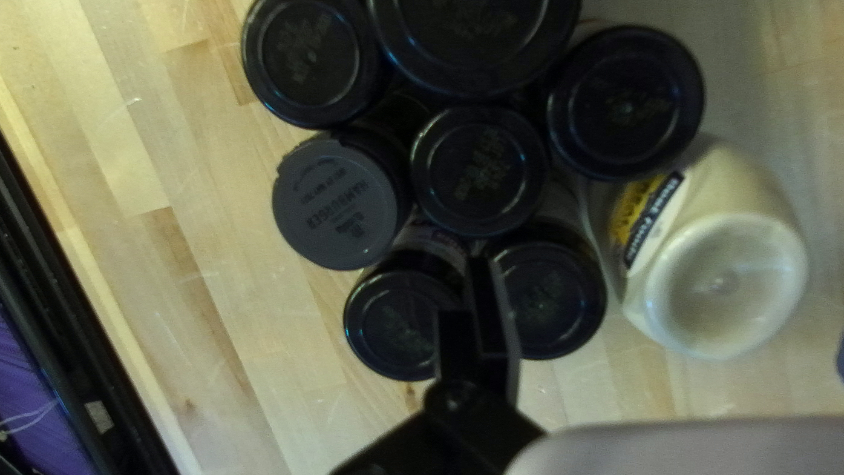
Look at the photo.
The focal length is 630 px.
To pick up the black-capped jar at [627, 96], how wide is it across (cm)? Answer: 4.3 cm or so.
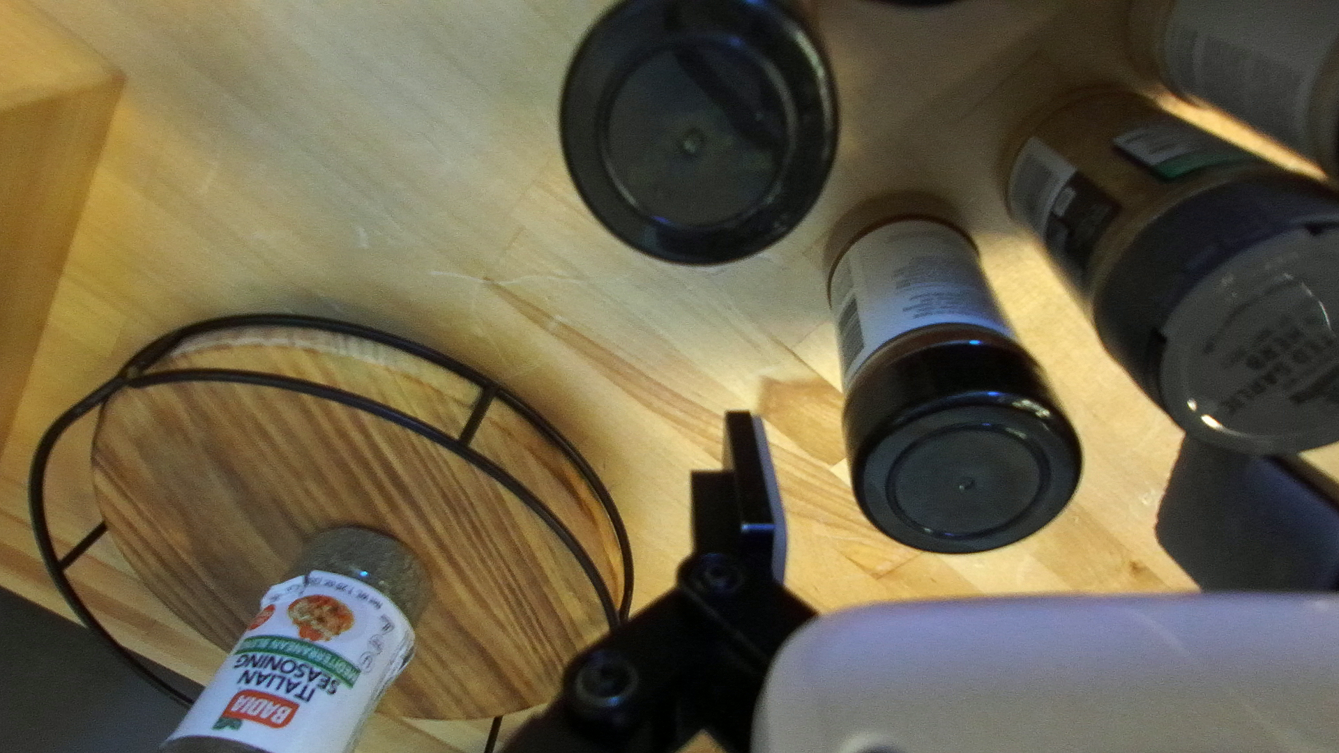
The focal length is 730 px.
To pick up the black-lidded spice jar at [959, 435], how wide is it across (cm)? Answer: 3.9 cm or so.
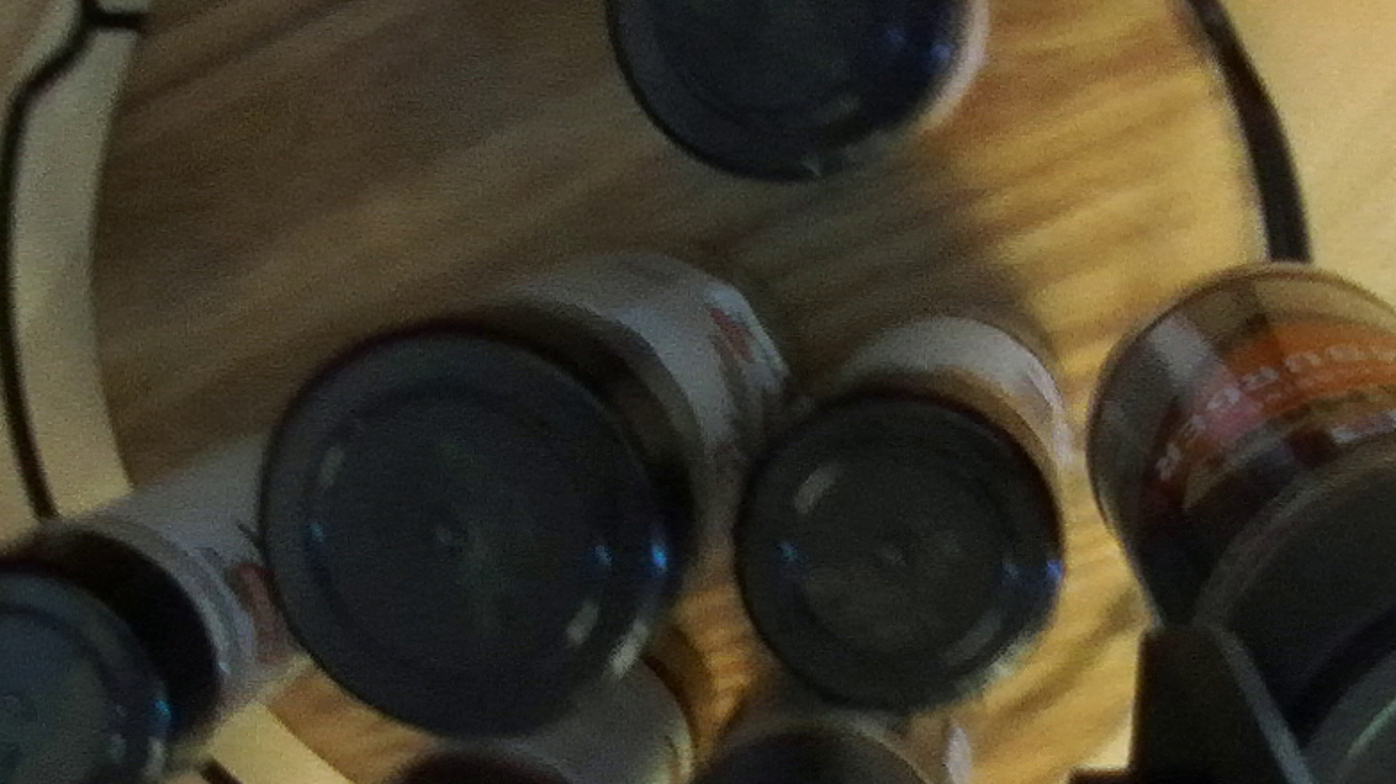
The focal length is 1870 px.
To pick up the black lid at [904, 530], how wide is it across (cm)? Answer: 4.3 cm or so.
